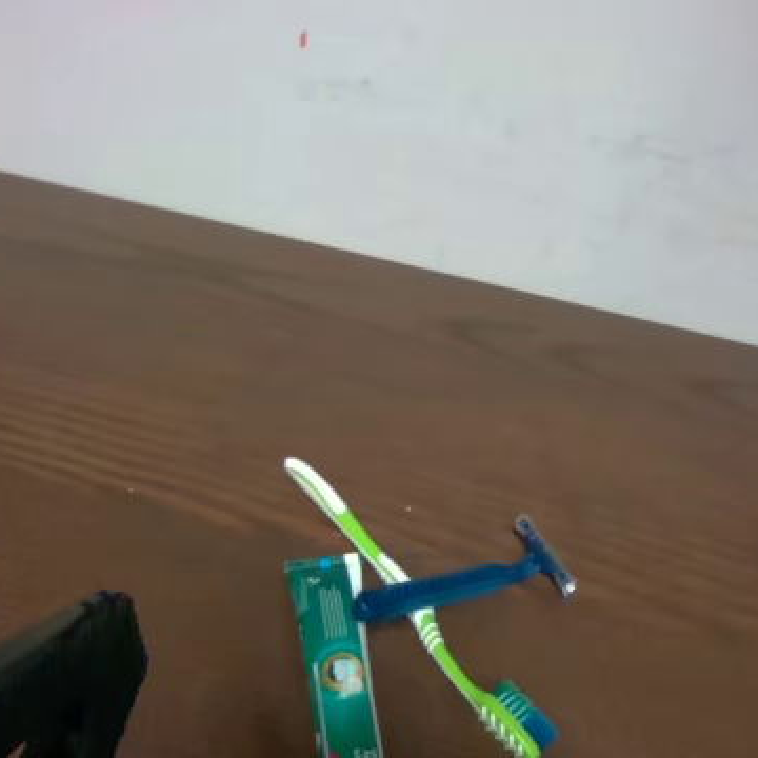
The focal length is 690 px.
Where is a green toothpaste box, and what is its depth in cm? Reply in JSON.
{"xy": [325, 580], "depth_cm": 29.2}
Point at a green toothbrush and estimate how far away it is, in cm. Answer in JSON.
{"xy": [508, 712], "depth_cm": 25.8}
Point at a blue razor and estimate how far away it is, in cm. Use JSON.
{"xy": [386, 603], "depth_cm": 28.4}
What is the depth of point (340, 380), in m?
0.446
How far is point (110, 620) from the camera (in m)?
0.086
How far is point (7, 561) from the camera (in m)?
0.283
